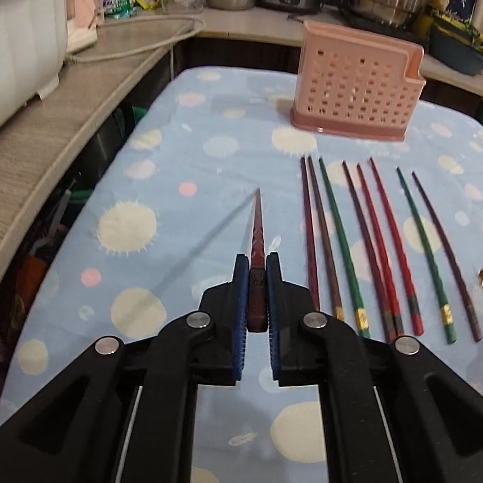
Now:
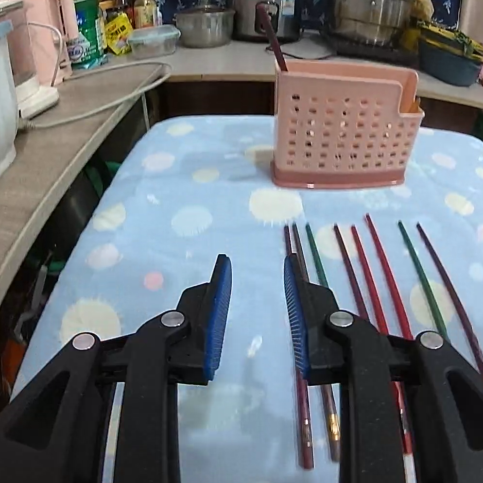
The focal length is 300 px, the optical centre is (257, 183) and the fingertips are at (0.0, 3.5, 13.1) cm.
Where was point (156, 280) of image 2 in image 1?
[190, 188]
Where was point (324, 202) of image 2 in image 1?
[335, 144]
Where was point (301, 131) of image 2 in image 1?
[321, 81]
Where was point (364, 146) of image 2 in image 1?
[372, 102]
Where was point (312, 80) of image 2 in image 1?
[334, 40]
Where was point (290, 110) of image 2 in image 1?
[314, 62]
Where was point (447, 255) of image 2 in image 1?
[437, 200]
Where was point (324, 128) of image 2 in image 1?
[340, 81]
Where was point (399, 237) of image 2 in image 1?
[397, 180]
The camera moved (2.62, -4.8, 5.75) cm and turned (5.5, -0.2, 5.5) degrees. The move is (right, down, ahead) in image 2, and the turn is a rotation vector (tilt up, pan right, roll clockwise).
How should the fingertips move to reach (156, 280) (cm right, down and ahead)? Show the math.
In image 1: (190, 188)
Lens distortion: too large to triangulate
Depth by eye ≈ 26.1 cm
Right of the camera ≈ -9.5 cm
Down from the camera ≈ 9.1 cm
Offset = (right, down, depth) - fingertips = (-9.5, 9.1, 26.1) - (0.0, 3.5, 13.1) = (-9.5, 5.6, 13.0) cm
Between the fingers? no
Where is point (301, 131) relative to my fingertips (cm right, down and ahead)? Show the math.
In image 1: (321, 81)
Lens distortion: too large to triangulate
Depth by eye ≈ 32.9 cm
Right of the camera ≈ 5.0 cm
Down from the camera ≈ -5.9 cm
Offset = (right, down, depth) - fingertips = (5.0, -5.9, 32.9) - (0.0, 3.5, 13.1) = (5.0, -9.4, 19.8) cm
Between the fingers? no
